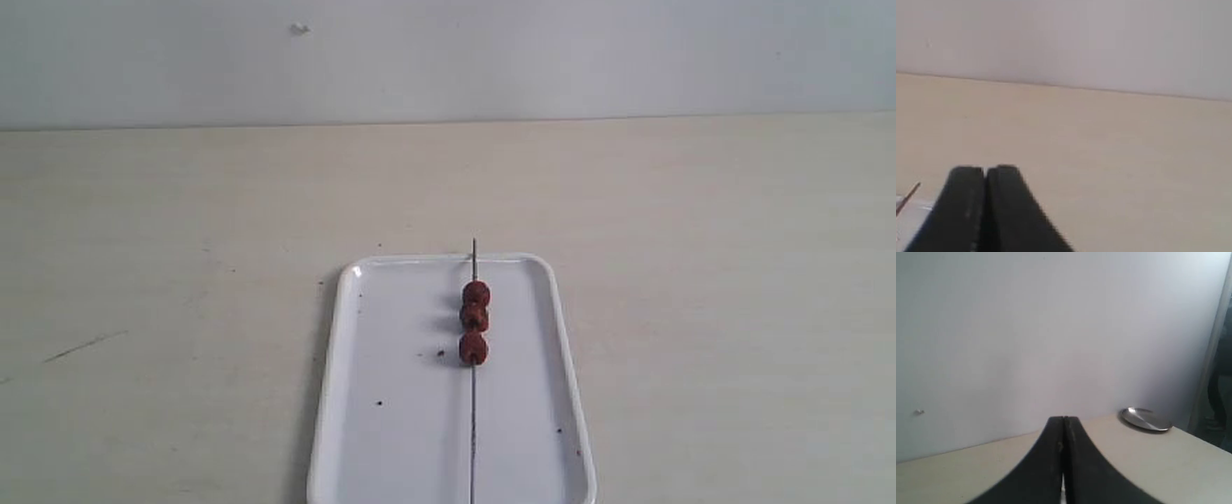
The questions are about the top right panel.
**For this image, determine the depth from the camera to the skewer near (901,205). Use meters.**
~0.517 meters

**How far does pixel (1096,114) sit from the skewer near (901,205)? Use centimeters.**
~24.4 centimeters

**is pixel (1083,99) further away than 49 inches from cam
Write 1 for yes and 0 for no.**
0

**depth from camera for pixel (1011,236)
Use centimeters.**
~9.1 centimeters

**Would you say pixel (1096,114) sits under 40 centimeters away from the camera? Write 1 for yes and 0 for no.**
0

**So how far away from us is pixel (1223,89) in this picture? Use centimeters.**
~68.1 centimeters

